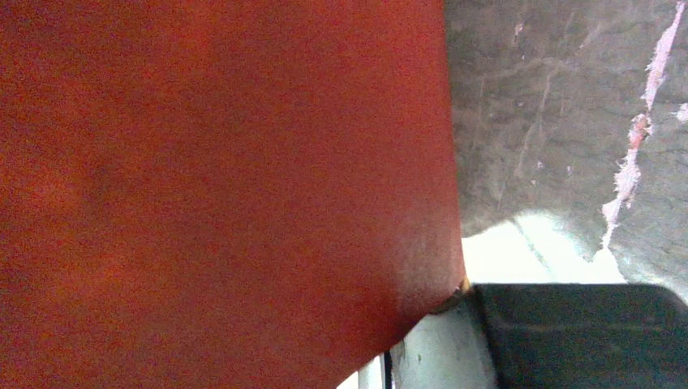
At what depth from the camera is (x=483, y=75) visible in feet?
0.489

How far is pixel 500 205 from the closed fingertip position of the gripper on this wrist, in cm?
8.1

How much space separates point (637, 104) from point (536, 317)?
0.095 m

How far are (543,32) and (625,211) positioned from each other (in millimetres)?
63

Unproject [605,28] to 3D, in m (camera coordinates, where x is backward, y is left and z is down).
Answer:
(-0.097, -0.071, -0.046)

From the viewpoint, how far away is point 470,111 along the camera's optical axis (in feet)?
0.546

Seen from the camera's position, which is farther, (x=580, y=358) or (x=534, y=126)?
(x=534, y=126)

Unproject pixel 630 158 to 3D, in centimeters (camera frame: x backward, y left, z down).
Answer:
(-10.2, -8.3, -1.0)

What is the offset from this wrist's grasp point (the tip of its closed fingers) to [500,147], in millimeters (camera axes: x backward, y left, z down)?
(-6, -72, -39)

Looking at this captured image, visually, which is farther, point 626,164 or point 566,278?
point 566,278

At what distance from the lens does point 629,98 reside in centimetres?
9.7

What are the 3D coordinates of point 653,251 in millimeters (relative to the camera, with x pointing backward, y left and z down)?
(-105, -92, 18)

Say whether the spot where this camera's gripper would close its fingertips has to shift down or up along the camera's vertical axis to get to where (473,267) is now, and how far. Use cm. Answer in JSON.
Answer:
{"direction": "down", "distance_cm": 2.8}

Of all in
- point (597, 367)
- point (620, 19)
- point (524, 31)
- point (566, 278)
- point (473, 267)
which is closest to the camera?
point (597, 367)

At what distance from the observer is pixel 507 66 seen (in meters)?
0.135

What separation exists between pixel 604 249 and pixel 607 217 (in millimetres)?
13

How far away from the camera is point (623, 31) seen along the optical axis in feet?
0.305

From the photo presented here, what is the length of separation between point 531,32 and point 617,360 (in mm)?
120

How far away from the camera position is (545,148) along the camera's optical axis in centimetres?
13.1

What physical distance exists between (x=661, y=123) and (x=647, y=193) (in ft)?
0.069

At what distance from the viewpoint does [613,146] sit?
0.106 meters

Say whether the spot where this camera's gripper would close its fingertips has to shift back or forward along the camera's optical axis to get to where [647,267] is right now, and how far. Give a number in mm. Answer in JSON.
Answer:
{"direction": "back", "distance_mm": 40}

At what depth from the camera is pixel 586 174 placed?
0.387 ft

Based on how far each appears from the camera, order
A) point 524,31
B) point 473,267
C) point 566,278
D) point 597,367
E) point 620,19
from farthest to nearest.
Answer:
point 473,267 → point 566,278 → point 524,31 → point 620,19 → point 597,367

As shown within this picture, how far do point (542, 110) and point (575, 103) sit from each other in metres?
0.014

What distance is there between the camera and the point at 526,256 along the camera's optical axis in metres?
0.164
